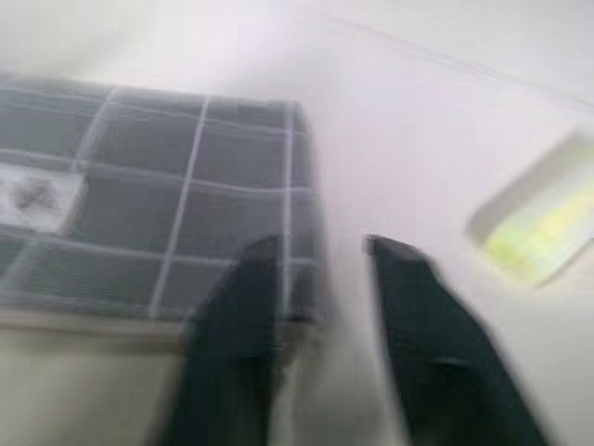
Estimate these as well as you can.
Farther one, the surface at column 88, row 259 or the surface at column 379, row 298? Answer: The surface at column 88, row 259.
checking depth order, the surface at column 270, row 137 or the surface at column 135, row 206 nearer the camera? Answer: The surface at column 135, row 206.
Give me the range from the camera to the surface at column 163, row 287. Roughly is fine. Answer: 11 centimetres.
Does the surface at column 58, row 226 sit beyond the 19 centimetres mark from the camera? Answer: No.
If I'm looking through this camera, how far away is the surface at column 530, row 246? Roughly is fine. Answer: 15 centimetres.
